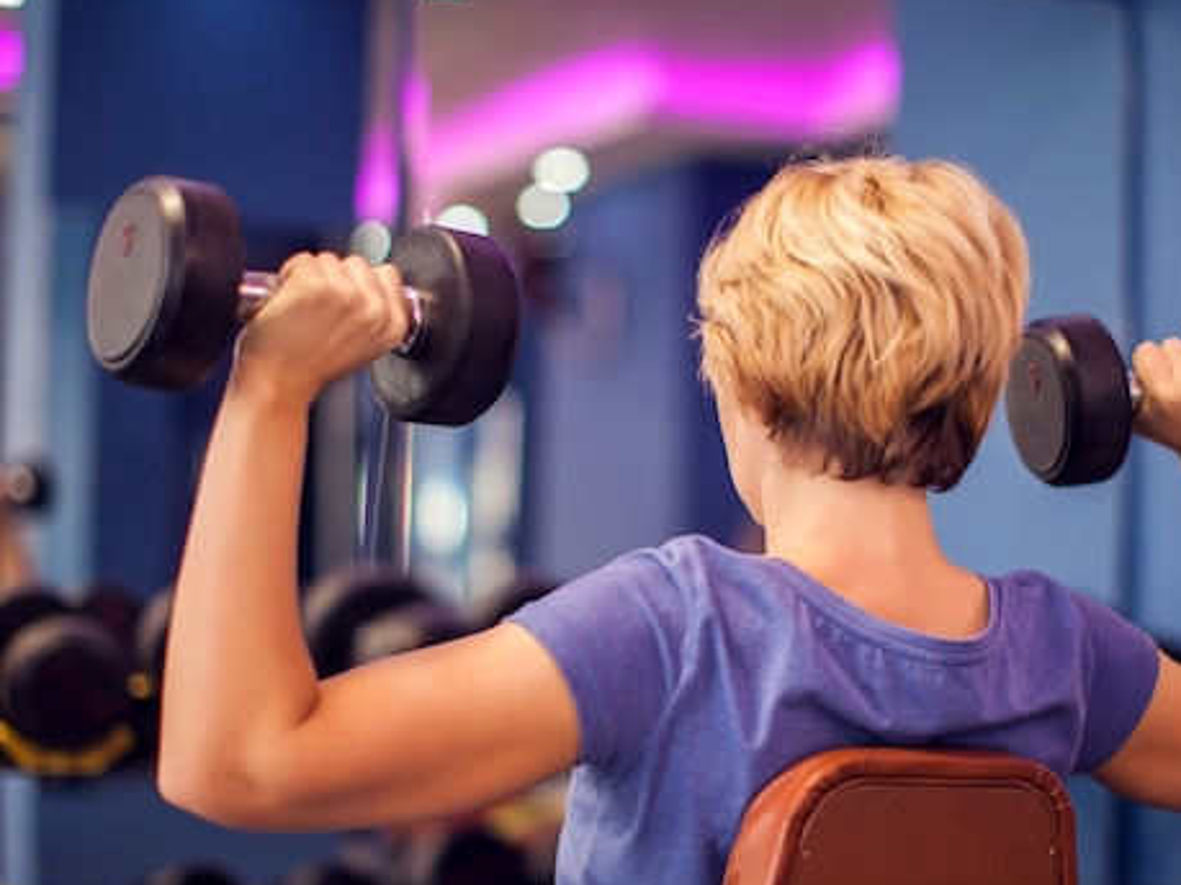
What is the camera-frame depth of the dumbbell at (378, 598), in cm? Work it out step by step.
Edge pixels: (312, 661), (440, 598)
True size parallel to the image plane ≈ 22.0 cm
Size in the image = √((440 − 312)² + (661 − 598)²) = 143 px
Focal length ≈ 1840 px
Distance = focal length × true size / size in the image = 1840 × 22.0 / 143 = 283.1 cm
